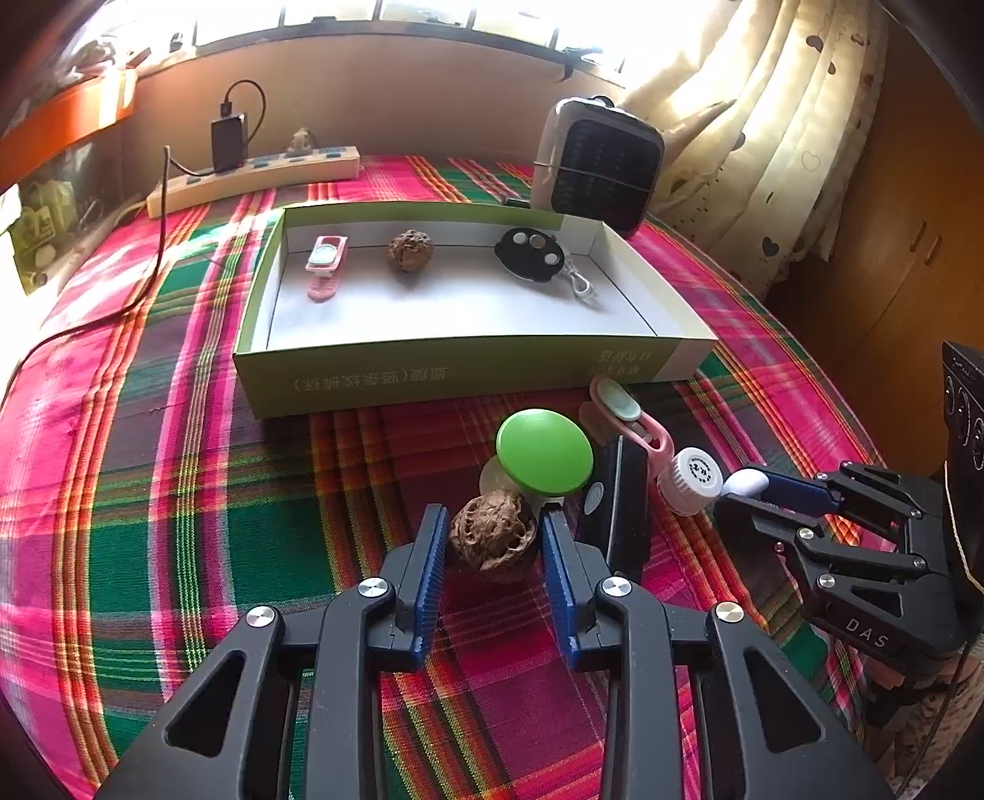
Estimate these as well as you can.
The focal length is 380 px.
The pink clip at (x=325, y=264): which way does the black round tag at (x=531, y=262) have to move to get there, right or left?
(A) right
(B) left
B
which direction does the green mushroom-shaped button at (x=545, y=448) need to be dragged to reach the power strip at (x=252, y=175), right or left?
(A) left
(B) right
A
in the frame, does the white bottle cap at (x=691, y=477) sit left or right of the black round tag at (x=531, y=262)?
(A) left
(B) right
B
To bring the black round tag at (x=531, y=262) over to the white bottle cap at (x=691, y=477), does the robot need to move it down or up in the image?
(A) down
(B) up
A
I need the shallow green-and-white box at (x=430, y=368) at the power strip at (x=252, y=175). Do I move it left or right in the picture?
(A) right
(B) left
B
To get to the white bottle cap at (x=691, y=477) in this view, which way must the brown walnut at (x=492, y=539) slide, left or right?
(A) right
(B) left
A
Would getting the brown walnut at (x=492, y=539) to the black round tag at (x=531, y=262) involve moving it closer to the camera or farther from the camera?
(A) farther
(B) closer
A
Would a person carrying the shallow green-and-white box at (x=430, y=368) over to the small fan heater at (x=593, y=164) have to move it toward the right or the left side of the photo?
(A) right
(B) left
A
